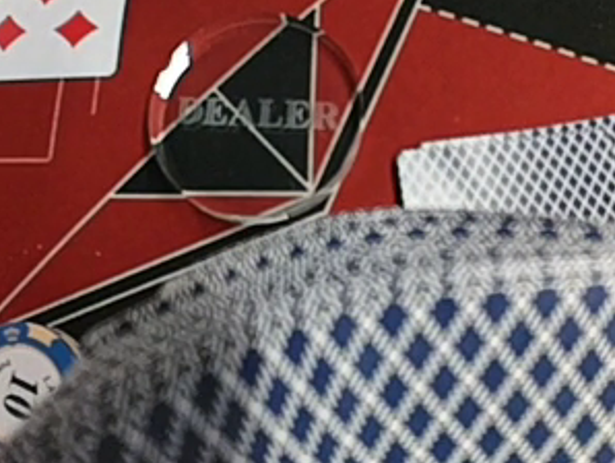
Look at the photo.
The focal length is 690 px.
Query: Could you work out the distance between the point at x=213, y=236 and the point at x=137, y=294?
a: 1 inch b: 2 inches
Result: a: 1 inch
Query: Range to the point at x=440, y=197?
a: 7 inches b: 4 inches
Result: a: 7 inches
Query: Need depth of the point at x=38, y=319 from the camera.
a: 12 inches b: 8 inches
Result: b: 8 inches
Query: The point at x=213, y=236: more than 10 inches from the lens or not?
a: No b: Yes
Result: a: No
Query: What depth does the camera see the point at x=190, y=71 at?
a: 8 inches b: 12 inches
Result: a: 8 inches
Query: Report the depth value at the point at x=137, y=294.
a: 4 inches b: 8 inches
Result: b: 8 inches
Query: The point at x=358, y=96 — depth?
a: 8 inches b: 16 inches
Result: a: 8 inches
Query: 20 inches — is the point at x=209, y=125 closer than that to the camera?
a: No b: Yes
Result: b: Yes
